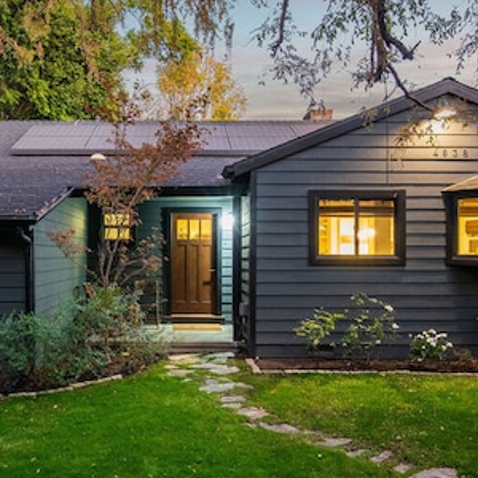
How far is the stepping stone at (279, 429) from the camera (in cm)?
493.8
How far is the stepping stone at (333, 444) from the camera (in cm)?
461.7
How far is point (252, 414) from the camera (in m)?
5.414
